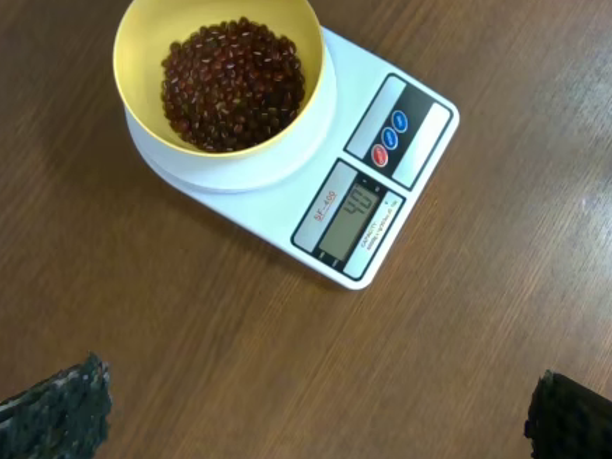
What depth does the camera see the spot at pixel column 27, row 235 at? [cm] 33.6
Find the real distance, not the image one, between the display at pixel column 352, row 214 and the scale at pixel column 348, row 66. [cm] 10.6
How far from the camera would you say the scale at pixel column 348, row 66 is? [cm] 32.3
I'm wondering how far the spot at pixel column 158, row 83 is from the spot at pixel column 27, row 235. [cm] 15.1
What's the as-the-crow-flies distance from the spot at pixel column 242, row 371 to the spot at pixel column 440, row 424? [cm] 14.2
